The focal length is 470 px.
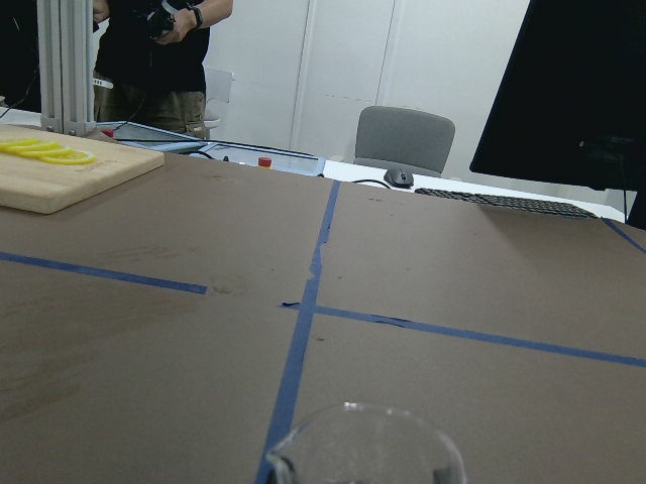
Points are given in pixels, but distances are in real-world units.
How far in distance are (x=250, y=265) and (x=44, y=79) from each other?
489 millimetres

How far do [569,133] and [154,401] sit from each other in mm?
741

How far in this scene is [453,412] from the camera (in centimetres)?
24.5

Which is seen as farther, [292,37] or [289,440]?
[292,37]

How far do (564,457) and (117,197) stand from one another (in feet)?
1.447

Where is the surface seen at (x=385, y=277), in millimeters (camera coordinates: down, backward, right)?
(32, -393, 51)

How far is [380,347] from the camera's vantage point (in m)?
0.292

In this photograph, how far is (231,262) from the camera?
1.230 feet

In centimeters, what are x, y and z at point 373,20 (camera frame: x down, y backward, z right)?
(-110.7, -234.6, 25.0)

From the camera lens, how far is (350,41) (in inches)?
94.01

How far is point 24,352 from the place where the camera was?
0.779 ft

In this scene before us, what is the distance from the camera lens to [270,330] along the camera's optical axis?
0.957ft

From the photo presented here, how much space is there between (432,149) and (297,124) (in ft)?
2.631

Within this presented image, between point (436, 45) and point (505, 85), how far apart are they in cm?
187.9

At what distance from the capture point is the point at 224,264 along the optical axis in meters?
0.371

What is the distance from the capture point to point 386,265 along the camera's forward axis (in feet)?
1.378

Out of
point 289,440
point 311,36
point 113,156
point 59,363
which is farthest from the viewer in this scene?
point 311,36

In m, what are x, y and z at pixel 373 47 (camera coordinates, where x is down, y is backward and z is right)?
(-0.989, -2.393, 0.255)

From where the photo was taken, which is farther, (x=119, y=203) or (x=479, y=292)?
(x=119, y=203)

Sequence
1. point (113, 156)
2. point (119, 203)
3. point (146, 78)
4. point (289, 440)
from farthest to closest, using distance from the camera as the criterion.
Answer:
point (146, 78) > point (113, 156) > point (119, 203) > point (289, 440)

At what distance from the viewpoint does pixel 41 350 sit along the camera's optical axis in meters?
0.240

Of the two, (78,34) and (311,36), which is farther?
(311,36)

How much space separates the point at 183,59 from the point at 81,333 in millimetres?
1535
